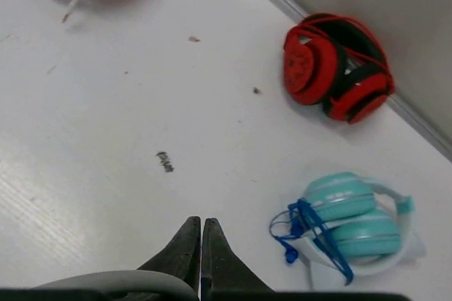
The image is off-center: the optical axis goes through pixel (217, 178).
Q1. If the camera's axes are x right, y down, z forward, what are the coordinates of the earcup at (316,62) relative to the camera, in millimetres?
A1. [125, -145, 463]

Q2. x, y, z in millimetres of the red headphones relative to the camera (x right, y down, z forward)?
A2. [131, -170, 468]

